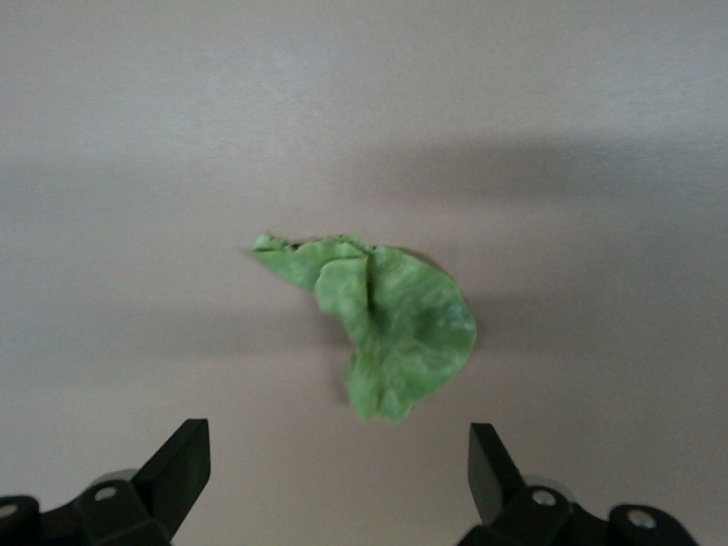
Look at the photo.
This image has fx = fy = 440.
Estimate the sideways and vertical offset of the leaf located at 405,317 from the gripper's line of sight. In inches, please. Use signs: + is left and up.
(-1.3, 1.2)
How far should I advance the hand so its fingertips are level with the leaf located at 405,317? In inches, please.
3.7
